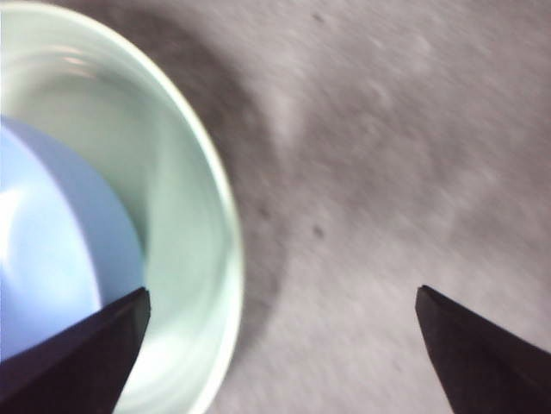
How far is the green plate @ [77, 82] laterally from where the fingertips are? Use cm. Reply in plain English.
The side offset from the fingertips to the green plate @ [77, 82] works out to 9.4 cm to the left.
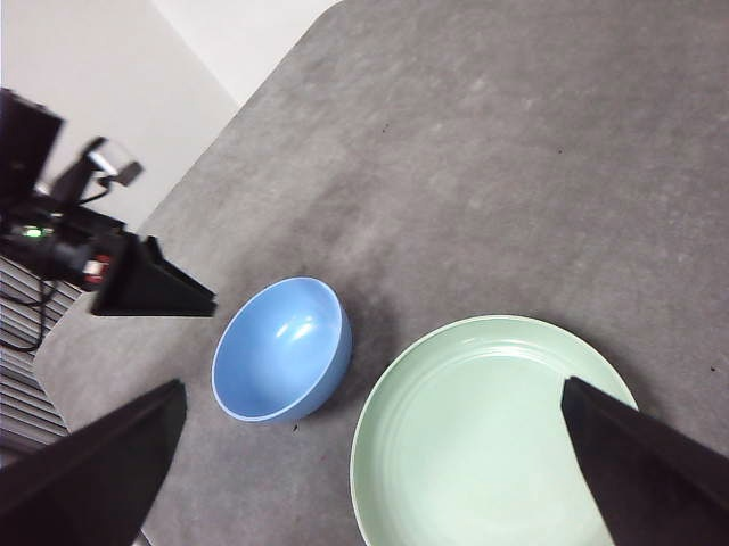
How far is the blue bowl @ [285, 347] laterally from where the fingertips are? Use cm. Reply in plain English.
The side offset from the fingertips to the blue bowl @ [285, 347] works out to 8.6 cm to the left.
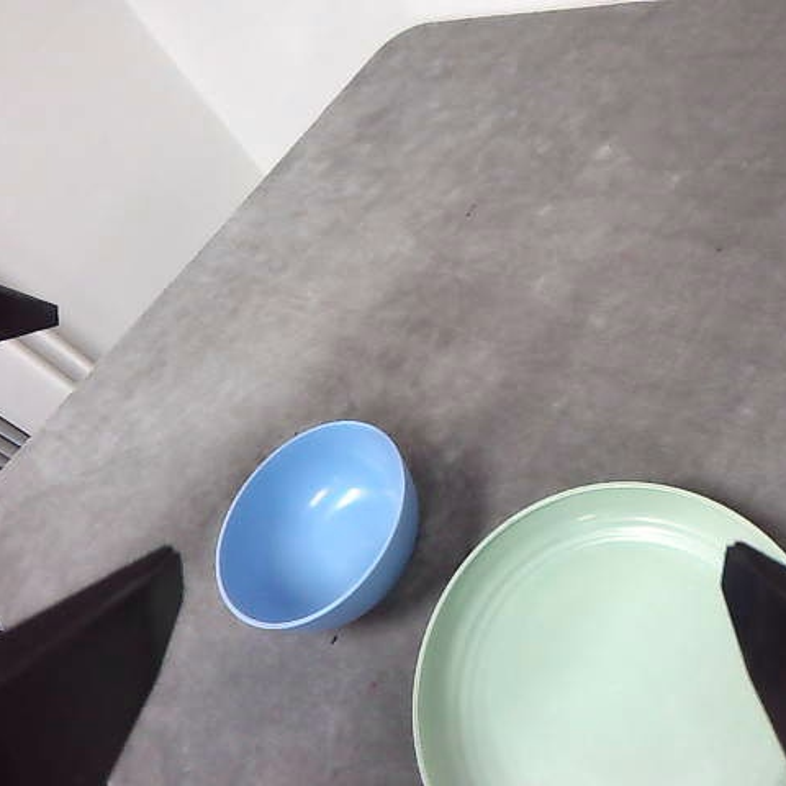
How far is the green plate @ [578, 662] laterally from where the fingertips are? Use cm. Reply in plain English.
The side offset from the fingertips to the green plate @ [578, 662] works out to 6.3 cm to the right.
